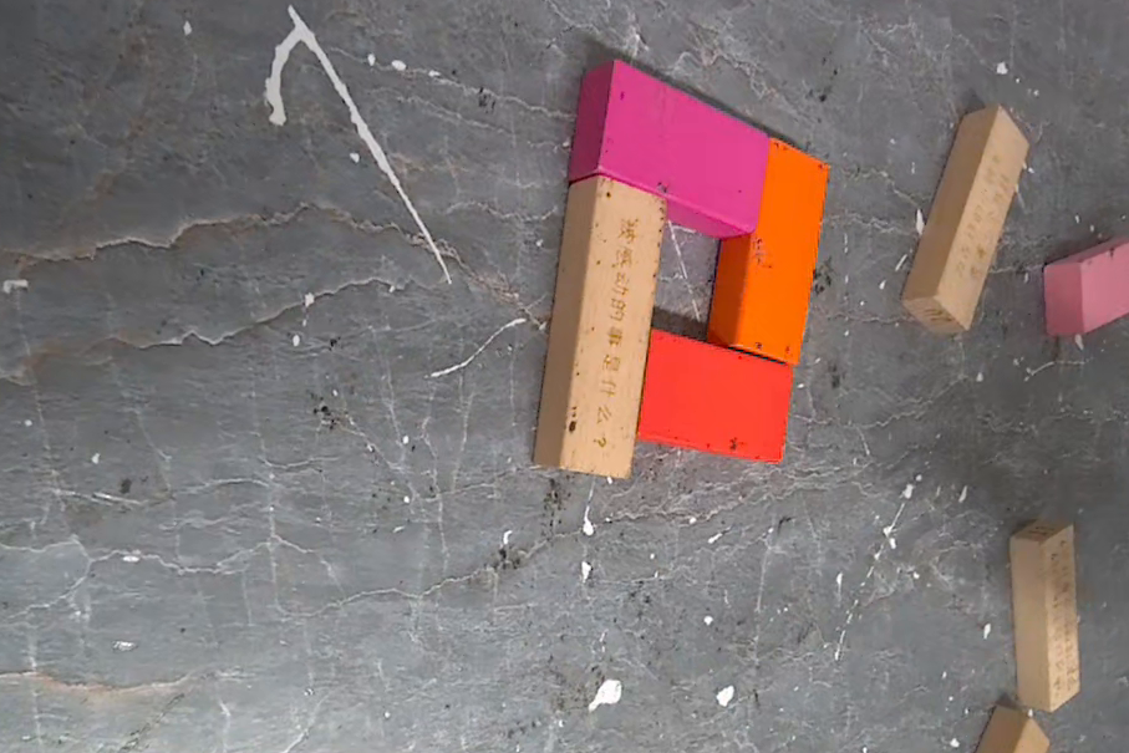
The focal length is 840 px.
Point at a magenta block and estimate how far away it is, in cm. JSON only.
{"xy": [657, 140], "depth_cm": 23.2}
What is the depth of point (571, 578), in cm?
25.0
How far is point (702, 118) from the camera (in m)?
0.24
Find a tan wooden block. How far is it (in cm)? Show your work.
Pixel: (616, 217)
Edges: (552, 319), (648, 332)
Apparent size = sqrt((648 - 552)^2 + (332 - 319)^2) = 97 px
Real size ≈ 2.8 cm
Depth = focal length * real size / apparent size = 840 * 2.8 / 97 = 24.2 cm
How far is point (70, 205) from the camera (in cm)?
17.7
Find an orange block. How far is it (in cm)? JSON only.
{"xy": [766, 259], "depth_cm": 25.7}
